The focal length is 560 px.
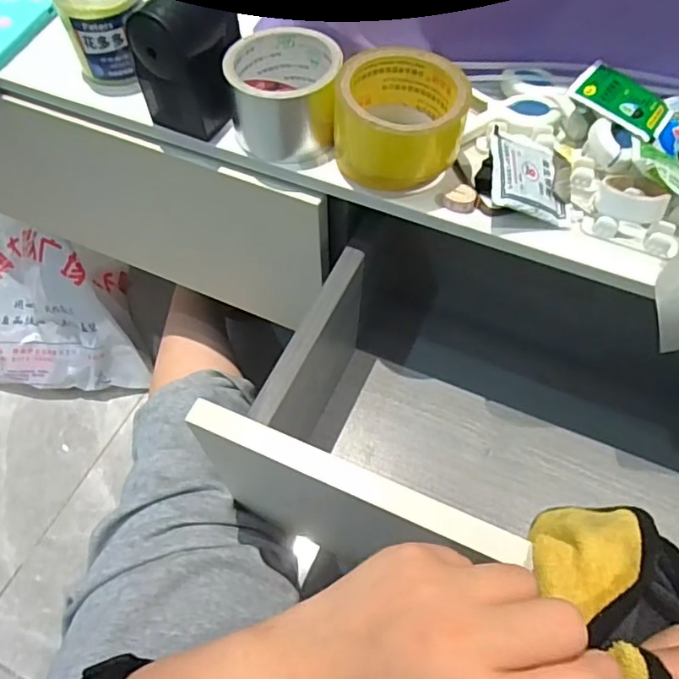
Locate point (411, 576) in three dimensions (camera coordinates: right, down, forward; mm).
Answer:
(27, 88, 208)

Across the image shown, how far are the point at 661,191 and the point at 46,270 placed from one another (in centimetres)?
72.1

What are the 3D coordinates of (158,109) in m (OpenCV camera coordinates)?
(-0.152, -0.193, 0.468)

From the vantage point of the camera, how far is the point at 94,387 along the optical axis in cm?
82.2

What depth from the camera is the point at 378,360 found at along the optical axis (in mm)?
585

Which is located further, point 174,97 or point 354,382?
point 354,382

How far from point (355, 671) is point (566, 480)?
384 millimetres

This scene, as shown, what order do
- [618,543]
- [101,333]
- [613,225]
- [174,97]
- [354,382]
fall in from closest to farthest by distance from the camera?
1. [618,543]
2. [613,225]
3. [174,97]
4. [354,382]
5. [101,333]

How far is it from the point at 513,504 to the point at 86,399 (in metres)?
0.653

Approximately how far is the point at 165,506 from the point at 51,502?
37.6 cm

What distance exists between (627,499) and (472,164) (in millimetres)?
334

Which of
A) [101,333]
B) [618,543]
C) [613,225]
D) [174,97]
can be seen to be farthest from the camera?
[101,333]

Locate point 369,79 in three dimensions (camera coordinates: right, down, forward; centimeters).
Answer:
(2.3, -20.0, 43.0)

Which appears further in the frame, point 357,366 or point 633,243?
point 357,366

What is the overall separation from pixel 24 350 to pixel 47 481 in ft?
0.631

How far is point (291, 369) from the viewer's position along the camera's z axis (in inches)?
16.70

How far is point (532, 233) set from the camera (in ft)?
1.359

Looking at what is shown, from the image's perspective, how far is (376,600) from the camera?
0.686 feet

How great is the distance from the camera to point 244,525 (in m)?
0.504

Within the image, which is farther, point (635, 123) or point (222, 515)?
point (222, 515)

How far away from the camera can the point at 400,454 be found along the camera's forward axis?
0.533 meters

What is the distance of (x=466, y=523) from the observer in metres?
0.333

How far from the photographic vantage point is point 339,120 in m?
0.414
